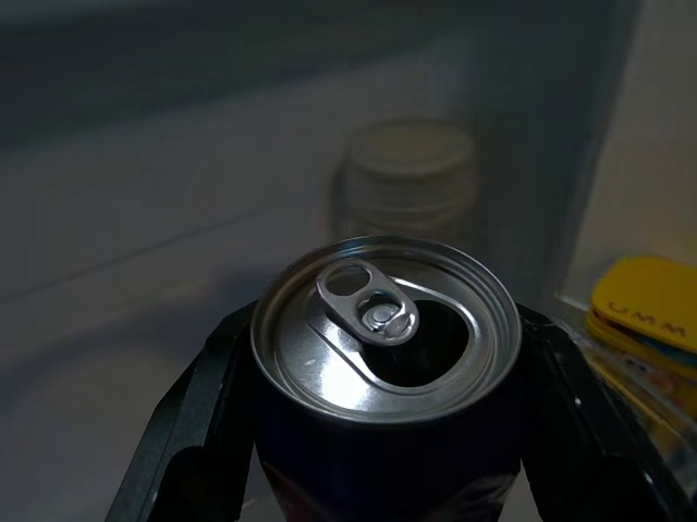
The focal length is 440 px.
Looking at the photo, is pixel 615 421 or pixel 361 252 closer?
pixel 615 421

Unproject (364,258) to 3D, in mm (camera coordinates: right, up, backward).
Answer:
(3, 1, -90)

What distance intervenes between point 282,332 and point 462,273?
1.42 inches

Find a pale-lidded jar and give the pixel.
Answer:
(407, 185)

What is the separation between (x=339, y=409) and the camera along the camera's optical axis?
0.068 meters

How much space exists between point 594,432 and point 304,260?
0.188ft

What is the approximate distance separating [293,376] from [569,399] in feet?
0.144

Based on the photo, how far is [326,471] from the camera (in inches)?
2.57

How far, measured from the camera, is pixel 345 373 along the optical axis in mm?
73

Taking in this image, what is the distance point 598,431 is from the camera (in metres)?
0.062

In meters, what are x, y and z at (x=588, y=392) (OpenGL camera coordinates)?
(0.037, -0.020, -0.067)

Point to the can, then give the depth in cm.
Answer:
(381, 358), 7.6 cm

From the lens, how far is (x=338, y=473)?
2.56 inches

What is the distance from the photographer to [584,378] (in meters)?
0.068

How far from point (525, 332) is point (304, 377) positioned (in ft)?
0.131

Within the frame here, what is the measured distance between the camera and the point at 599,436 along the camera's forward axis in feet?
0.203

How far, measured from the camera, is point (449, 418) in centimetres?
6.7
